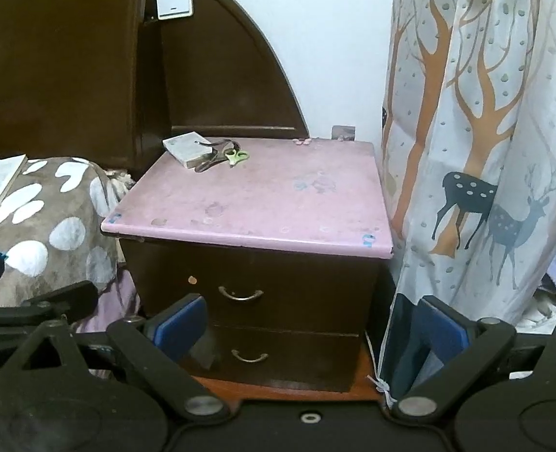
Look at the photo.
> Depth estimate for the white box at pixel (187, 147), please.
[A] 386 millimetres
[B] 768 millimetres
[B]
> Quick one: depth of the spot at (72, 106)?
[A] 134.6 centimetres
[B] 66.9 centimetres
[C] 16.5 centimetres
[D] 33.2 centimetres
[B]
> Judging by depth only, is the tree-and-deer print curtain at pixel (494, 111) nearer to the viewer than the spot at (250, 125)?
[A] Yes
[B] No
[A]
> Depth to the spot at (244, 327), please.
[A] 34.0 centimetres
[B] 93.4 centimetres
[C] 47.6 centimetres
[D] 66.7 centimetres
[D]
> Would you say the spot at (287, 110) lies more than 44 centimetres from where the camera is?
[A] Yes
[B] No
[A]
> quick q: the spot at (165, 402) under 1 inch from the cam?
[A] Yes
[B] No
[B]
